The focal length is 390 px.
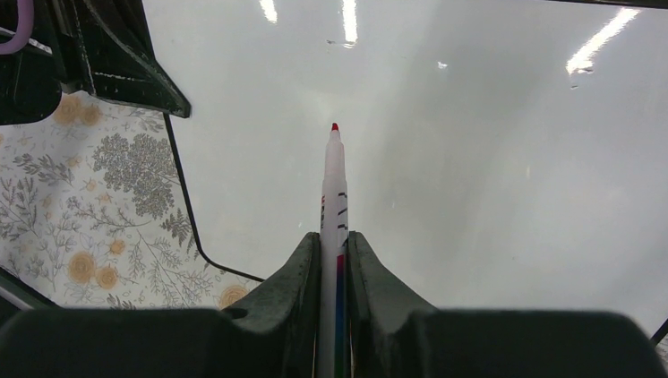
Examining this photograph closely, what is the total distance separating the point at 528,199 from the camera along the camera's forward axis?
0.28 meters

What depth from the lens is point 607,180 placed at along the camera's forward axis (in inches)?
9.86

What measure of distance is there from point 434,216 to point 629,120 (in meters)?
0.14

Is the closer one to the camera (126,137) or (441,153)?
(441,153)

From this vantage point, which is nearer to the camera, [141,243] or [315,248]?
[315,248]

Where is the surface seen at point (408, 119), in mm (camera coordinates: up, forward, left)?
(51, 284, -55)

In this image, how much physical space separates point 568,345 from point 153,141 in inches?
21.10

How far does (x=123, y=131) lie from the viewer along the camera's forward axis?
0.51m

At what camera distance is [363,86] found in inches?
11.01

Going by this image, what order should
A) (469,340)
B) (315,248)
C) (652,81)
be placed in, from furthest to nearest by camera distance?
(652,81)
(315,248)
(469,340)

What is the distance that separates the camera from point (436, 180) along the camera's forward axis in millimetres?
303

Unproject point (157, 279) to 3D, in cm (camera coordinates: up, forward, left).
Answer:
(-10.9, 46.5, 21.4)

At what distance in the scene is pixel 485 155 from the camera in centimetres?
27.7

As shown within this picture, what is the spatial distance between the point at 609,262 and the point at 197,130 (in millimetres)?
343

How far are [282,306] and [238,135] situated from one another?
27.4cm

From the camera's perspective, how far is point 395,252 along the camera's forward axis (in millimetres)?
352

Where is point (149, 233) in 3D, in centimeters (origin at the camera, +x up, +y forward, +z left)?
(-5.5, 47.8, 22.8)

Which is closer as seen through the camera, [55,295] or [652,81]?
[652,81]

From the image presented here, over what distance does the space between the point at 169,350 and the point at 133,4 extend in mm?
321

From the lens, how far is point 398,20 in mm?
244

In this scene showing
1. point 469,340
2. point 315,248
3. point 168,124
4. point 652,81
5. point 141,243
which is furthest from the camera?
point 141,243

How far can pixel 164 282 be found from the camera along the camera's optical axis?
0.46 meters

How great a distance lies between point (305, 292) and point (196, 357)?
0.06 m
